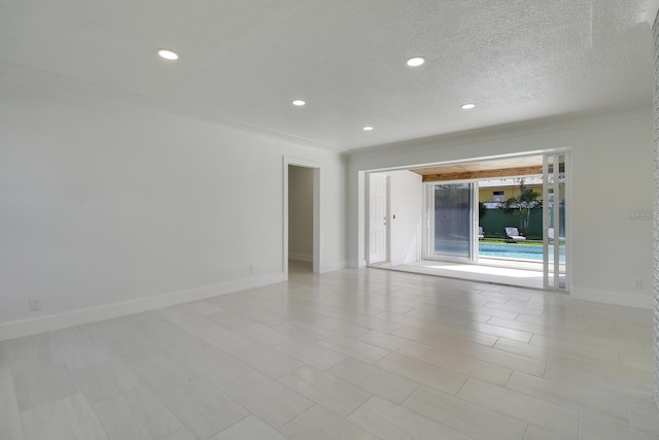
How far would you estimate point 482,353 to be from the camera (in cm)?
268

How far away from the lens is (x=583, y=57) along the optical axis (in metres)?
2.65

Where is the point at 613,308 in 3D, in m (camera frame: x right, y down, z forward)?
(3.61, 1.13, 3.96)

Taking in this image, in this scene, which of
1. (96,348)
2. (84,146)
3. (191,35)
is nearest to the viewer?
(191,35)

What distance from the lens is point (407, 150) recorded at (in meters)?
5.99

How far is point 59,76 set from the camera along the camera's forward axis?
9.89ft

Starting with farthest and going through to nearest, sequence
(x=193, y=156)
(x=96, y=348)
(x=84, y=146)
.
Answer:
(x=193, y=156) → (x=84, y=146) → (x=96, y=348)

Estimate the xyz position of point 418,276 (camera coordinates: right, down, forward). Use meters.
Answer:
(1.71, 1.09, 5.98)

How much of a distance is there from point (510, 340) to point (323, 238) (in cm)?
402

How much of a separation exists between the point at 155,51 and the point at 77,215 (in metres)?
2.05

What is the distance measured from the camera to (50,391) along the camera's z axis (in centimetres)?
215

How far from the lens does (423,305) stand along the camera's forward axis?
411 centimetres

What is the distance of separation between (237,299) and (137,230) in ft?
5.13

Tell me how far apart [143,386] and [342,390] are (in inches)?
55.0

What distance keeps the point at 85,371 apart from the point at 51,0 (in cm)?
260

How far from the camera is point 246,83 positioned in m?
3.19

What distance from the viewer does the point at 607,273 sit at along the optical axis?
13.8ft

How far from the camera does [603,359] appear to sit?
2.60 meters

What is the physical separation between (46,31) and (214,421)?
297 centimetres

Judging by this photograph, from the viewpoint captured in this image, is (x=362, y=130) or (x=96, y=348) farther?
(x=362, y=130)

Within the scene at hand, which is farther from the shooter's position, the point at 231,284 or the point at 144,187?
the point at 231,284

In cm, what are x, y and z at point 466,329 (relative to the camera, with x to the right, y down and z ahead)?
(144, 114, 326)

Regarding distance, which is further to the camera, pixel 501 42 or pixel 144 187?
pixel 144 187
